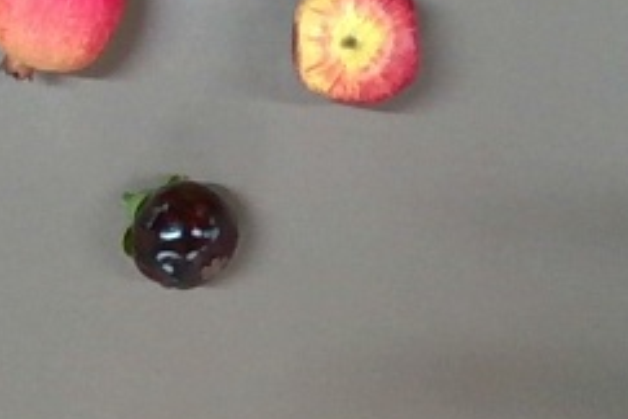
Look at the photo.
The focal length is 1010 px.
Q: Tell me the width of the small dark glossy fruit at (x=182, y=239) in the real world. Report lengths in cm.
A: 6 cm.
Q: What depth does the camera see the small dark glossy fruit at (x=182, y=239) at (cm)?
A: 55 cm.
